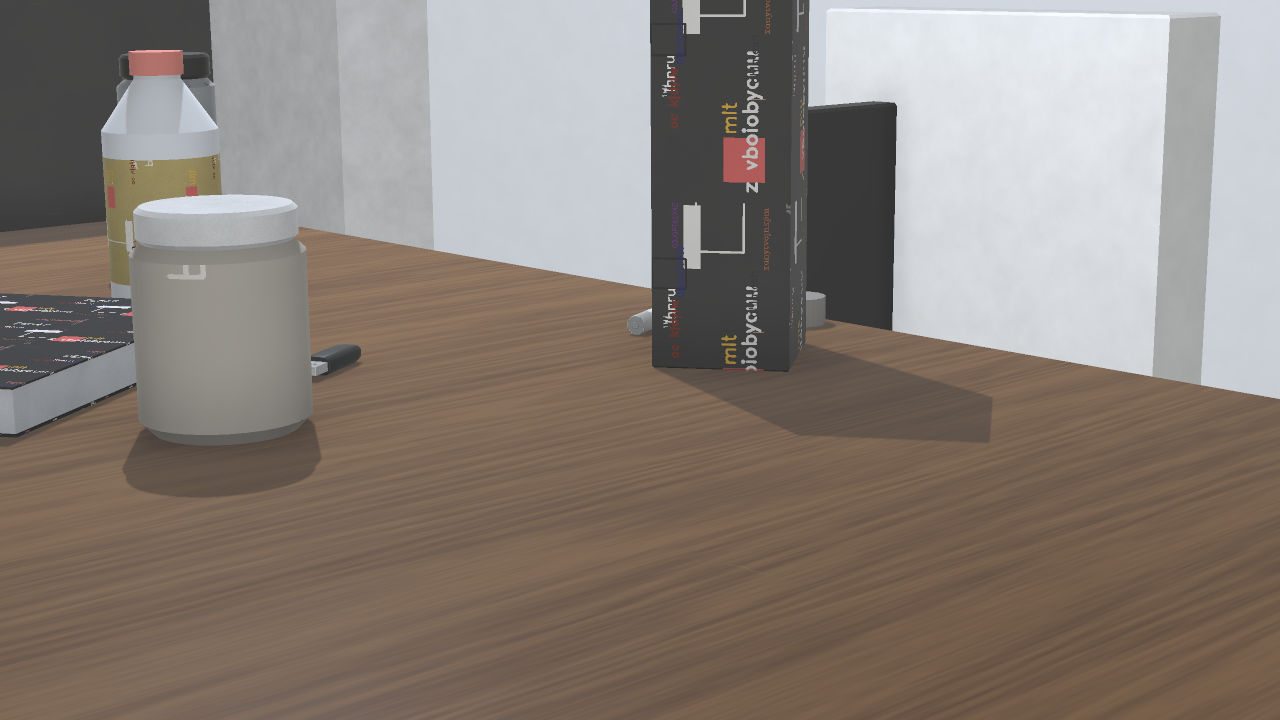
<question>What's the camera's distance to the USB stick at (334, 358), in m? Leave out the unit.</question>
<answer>0.921</answer>
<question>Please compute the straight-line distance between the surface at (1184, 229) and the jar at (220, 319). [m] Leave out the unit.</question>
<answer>1.726</answer>
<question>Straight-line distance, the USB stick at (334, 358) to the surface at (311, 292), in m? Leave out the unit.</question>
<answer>0.236</answer>
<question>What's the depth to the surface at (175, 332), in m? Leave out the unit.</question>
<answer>0.774</answer>
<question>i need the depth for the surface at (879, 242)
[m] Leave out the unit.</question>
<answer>2.527</answer>
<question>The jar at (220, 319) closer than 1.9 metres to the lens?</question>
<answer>Yes</answer>
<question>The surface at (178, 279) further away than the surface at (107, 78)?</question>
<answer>No</answer>
